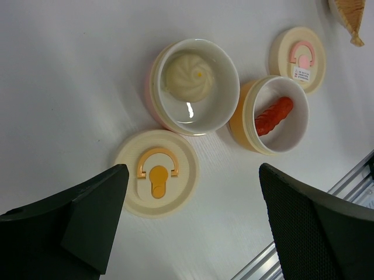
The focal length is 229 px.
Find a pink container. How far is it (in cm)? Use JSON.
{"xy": [199, 116], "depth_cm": 31.2}
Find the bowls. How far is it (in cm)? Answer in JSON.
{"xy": [196, 42], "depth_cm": 26.0}
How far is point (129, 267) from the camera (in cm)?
29.9
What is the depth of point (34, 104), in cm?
24.2
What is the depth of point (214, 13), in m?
0.324
